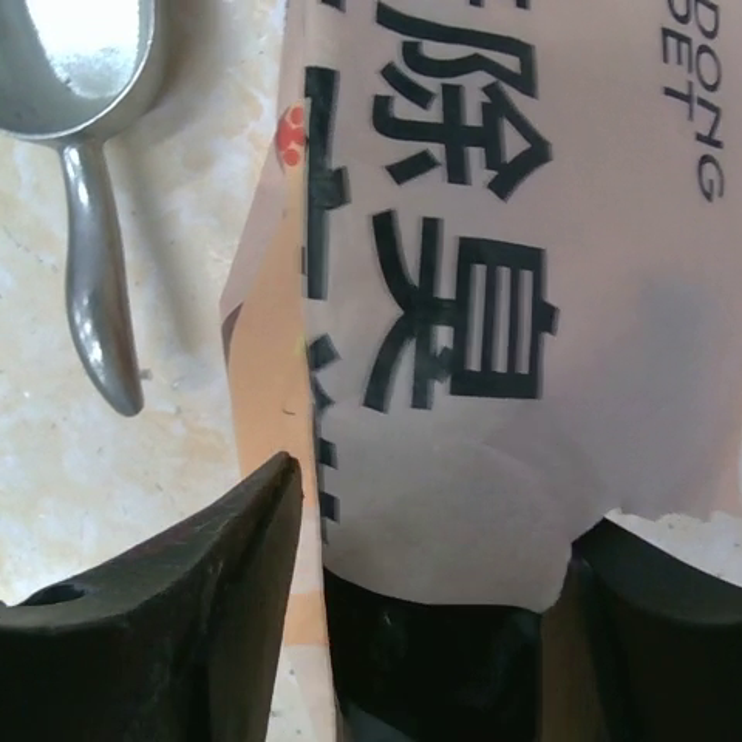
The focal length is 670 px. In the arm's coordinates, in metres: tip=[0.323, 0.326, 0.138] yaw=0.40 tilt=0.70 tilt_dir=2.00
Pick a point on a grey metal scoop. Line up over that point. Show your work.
Grey metal scoop: at (45, 65)
Where the gripper would land: (403, 467)
Gap right in the picture ~ -0.137 m
Gap up in the picture ~ 0.117 m
Picture right, in the arm's axes = (cos(yaw), sin(yaw)) = (cos(0.40), sin(0.40)) = (0.921, 0.389)
Picture up, in the arm's axes = (-sin(yaw), cos(yaw)) = (-0.389, 0.921)
Move = gap right * picture right + gap up * picture up = -0.137 * (0.921, 0.389) + 0.117 * (-0.389, 0.921) = (-0.172, 0.054) m
Goal = tip + move = (0.323, 0.326) + (-0.172, 0.054) = (0.151, 0.380) m
Length of the move = sqrt((-0.172)**2 + 0.054**2) = 0.180 m
Lined up already (within 0.02 m)? 0.180 >= 0.02, so no
